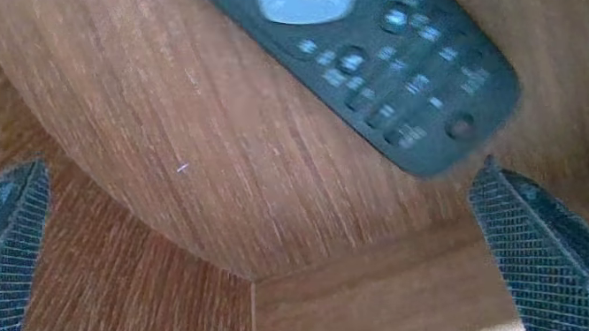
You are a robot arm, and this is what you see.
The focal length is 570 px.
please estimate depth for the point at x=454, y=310 18.7 centimetres from the camera.
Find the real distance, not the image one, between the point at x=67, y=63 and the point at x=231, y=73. I get 6.0 centimetres.
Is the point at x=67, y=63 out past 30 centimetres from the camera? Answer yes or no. No
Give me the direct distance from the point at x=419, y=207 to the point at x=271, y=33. It's about 9.4 centimetres.
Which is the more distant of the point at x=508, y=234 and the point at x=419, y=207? The point at x=419, y=207 lies farther out.
